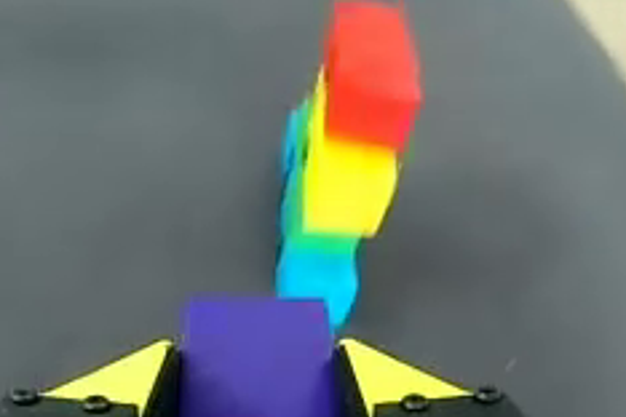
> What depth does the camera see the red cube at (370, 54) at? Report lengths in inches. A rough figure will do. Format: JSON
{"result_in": 8}
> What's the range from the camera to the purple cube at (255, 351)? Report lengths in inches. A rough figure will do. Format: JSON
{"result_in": 4}
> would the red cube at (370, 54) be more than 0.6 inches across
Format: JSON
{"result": true}
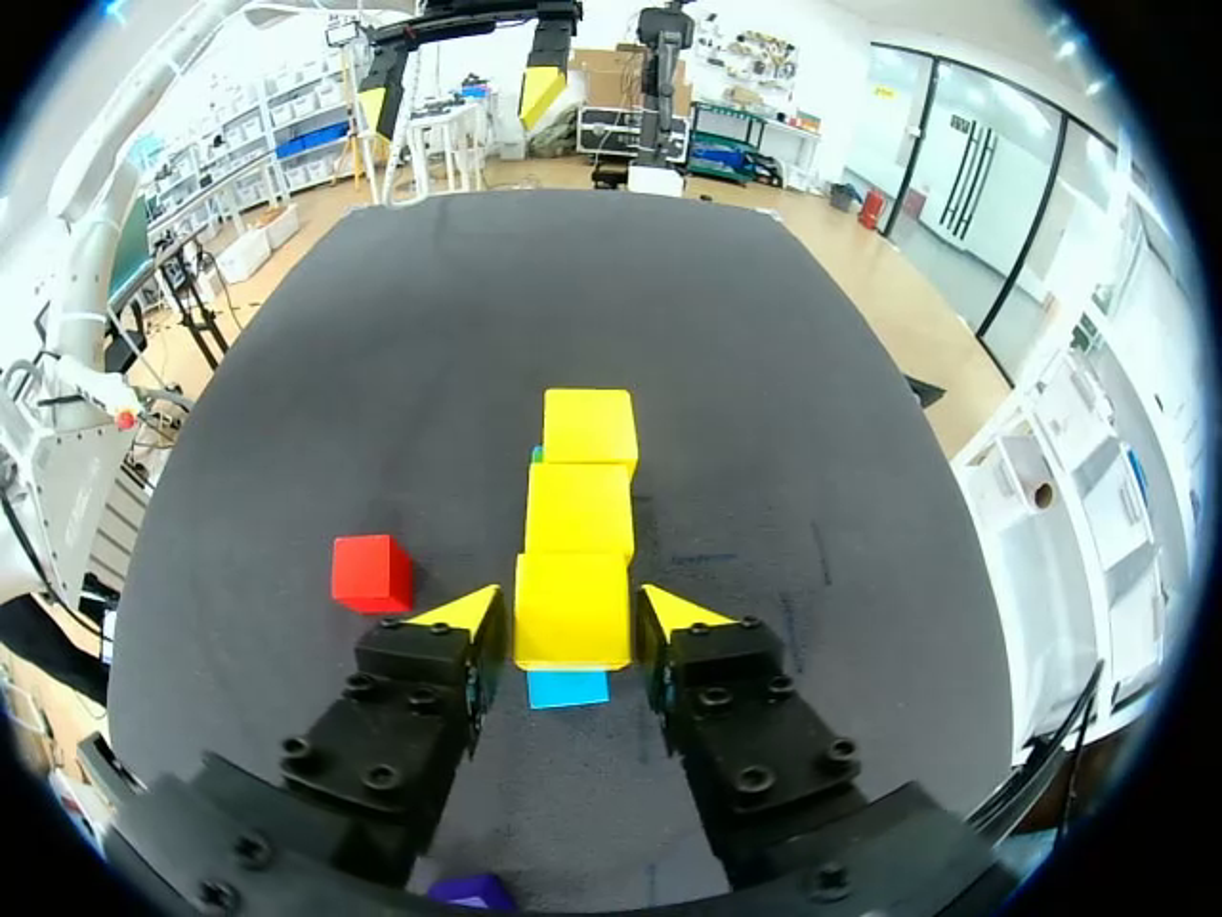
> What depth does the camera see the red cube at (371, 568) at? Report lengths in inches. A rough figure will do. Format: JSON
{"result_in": 6}
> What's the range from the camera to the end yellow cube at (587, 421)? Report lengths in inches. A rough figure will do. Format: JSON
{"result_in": 5}
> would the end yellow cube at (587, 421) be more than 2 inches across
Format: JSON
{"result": false}
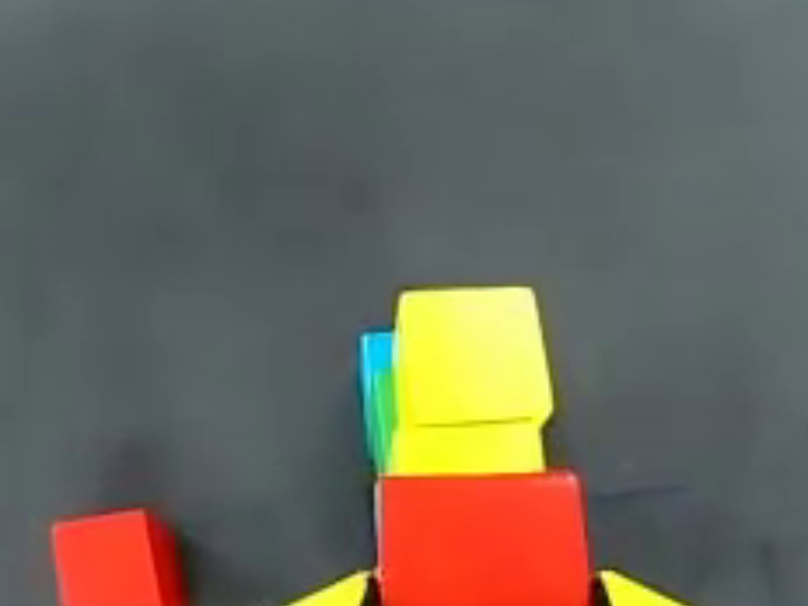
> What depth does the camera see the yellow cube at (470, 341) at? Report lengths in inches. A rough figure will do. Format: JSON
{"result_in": 6}
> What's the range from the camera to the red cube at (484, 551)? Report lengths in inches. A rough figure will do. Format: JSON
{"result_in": 4}
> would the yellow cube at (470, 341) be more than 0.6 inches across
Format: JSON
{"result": true}
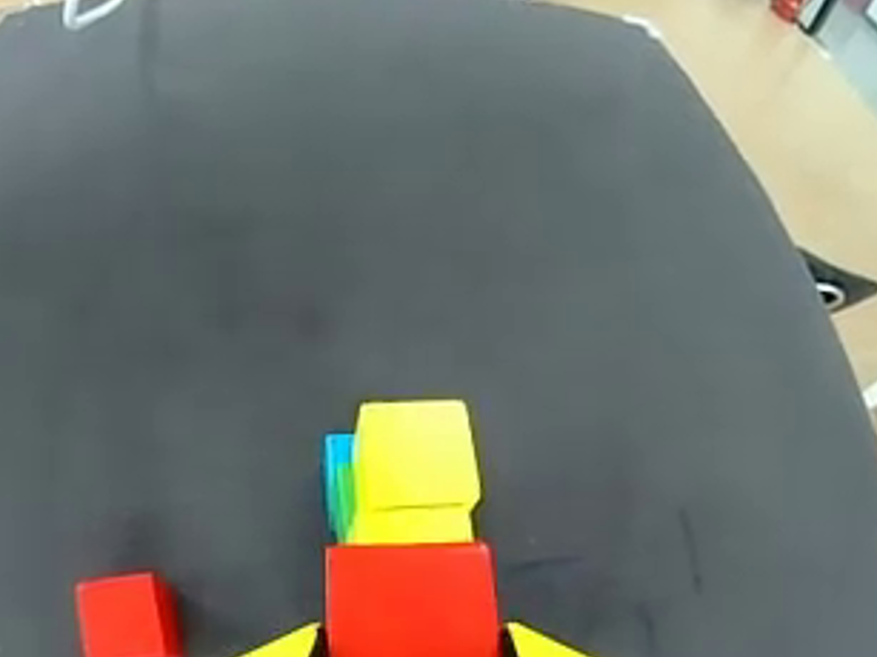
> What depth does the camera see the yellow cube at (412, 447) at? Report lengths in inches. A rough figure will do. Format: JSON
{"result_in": 6}
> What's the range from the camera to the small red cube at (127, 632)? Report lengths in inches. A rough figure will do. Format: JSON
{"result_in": 7}
